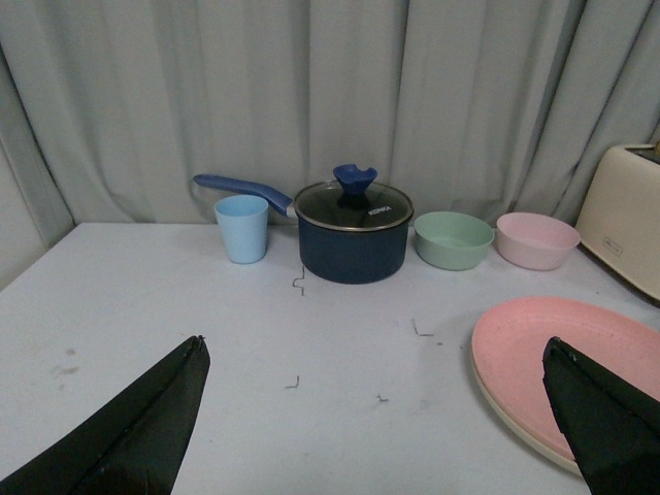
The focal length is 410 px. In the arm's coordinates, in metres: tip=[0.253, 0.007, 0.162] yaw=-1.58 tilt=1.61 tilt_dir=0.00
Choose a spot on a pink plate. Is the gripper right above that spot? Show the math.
Pink plate: at (514, 330)
Going straight down, the gripper lands: below the image
Gap right in the image ~ 0.211 m
Gap up in the image ~ 0.297 m
Image right, in the arm's axes = (cos(yaw), sin(yaw)) = (cos(-1.58), sin(-1.58)) = (-0.009, -1.000)
Image up, in the arm's axes = (-sin(yaw), cos(yaw)) = (1.000, -0.009)
Move = gap right * image right + gap up * image up = 0.211 * (-0.009, -1.000) + 0.297 * (1.000, -0.009) = (0.295, -0.214) m
Target = tip + move = (0.253, 0.007) + (0.295, -0.214) = (0.548, -0.207) m
Distance to move = sqrt(0.295**2 + (-0.214)**2) = 0.364 m
Lined up (within 0.02 m)? 0.364 >= 0.02, so no
